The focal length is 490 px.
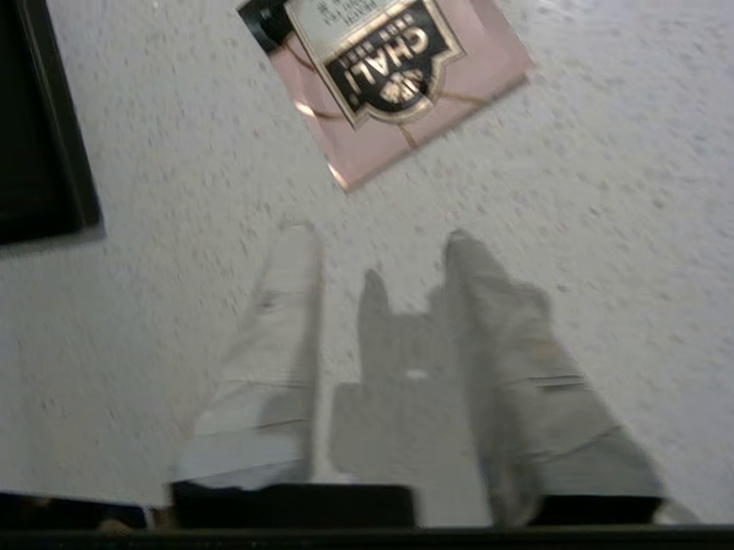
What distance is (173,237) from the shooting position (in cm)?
25.6

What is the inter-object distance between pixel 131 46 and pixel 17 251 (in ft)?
0.491

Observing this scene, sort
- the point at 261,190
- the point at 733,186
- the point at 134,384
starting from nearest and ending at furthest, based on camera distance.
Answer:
the point at 733,186, the point at 261,190, the point at 134,384

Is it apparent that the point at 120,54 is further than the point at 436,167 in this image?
Yes

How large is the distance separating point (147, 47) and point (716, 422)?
0.300 meters

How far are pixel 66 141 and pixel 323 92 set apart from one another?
140mm

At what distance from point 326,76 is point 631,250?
14.0 cm

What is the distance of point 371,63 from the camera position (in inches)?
7.92

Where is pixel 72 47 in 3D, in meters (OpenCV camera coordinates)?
(-0.152, -0.117, 0.246)

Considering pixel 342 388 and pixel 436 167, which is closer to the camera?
pixel 436 167

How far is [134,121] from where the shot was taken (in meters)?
0.246

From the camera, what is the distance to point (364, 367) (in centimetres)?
24.1

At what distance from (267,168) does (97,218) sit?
0.106m

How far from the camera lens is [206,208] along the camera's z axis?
24.6 centimetres

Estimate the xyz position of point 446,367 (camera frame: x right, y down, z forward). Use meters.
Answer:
(0.036, 0.042, 0.229)

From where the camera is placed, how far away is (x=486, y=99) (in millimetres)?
193

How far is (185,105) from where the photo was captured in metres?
0.236

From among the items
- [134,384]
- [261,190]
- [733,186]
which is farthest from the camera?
[134,384]

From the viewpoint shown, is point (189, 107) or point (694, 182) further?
point (189, 107)

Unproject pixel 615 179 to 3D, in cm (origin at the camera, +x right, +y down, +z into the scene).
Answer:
(9.4, -3.6, 19.1)

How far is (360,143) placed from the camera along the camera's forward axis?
0.212m

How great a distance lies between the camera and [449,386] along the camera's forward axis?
231 mm

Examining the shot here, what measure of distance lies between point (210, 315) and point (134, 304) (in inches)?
2.00
